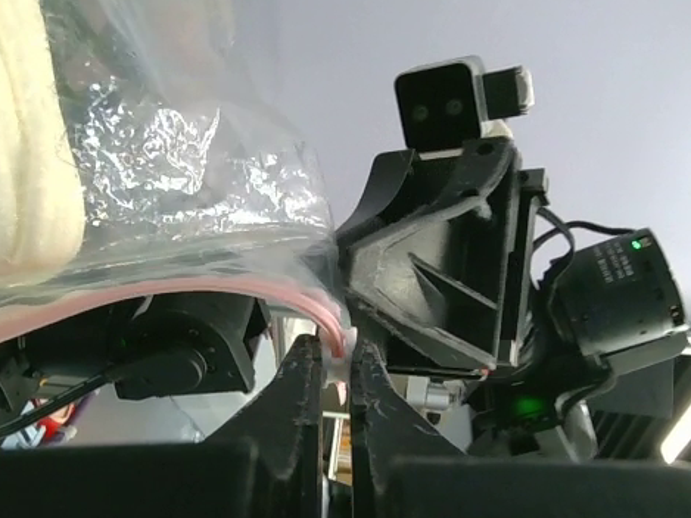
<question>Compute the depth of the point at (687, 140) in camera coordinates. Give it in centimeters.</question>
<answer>57.4 cm</answer>
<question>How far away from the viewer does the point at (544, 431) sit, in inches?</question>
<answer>12.4 in</answer>
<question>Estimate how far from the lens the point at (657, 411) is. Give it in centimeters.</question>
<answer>84.4 cm</answer>
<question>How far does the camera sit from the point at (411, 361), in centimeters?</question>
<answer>23.0 cm</answer>
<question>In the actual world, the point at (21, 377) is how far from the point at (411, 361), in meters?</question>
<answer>0.247 m</answer>
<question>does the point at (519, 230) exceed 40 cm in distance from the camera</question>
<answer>no</answer>
